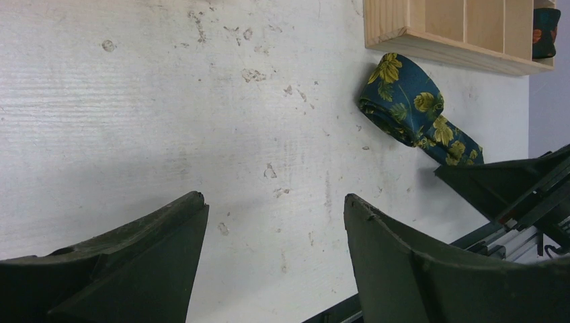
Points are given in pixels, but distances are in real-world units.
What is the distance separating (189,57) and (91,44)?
5.9 centimetres

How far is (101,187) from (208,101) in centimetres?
9.1

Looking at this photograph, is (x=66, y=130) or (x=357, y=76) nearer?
(x=66, y=130)

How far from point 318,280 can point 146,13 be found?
263 millimetres

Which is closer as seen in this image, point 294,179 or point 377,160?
point 294,179

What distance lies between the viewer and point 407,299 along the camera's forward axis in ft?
0.23

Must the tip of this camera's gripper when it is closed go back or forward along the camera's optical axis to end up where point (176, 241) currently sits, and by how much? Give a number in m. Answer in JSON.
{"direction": "back", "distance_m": 0.041}

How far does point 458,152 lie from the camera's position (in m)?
0.40

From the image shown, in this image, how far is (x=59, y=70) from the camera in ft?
0.54

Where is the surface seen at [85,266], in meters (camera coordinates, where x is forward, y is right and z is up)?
(0.061, -0.042, -0.021)

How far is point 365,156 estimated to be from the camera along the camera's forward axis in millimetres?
314

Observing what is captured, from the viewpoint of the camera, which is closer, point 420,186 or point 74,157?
point 74,157

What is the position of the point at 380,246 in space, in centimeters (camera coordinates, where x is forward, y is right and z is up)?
(9.2, 3.1, -2.6)

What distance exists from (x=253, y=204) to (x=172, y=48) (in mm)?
130

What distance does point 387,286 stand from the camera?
8.5 cm

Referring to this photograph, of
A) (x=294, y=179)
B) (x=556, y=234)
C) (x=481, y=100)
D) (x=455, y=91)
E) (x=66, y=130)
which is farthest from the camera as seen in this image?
(x=481, y=100)

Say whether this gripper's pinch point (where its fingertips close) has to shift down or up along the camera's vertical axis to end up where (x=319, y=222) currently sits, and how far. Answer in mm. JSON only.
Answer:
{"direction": "down", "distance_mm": 38}

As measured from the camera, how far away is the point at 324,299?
0.29 meters

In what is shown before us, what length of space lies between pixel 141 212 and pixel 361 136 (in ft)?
0.72

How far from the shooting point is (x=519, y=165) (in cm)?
29.3

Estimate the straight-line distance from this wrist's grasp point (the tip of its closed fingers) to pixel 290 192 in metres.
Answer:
0.11

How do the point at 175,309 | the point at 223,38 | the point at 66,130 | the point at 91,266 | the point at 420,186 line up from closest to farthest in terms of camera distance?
the point at 91,266
the point at 175,309
the point at 66,130
the point at 223,38
the point at 420,186

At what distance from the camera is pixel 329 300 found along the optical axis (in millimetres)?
292

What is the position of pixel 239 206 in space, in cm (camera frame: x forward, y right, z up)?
(23.2, -3.5, -3.3)

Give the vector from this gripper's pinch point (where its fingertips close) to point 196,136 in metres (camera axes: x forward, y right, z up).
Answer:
(0.061, -0.058, 0.038)

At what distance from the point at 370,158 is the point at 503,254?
0.41 metres

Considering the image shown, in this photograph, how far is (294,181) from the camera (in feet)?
0.86
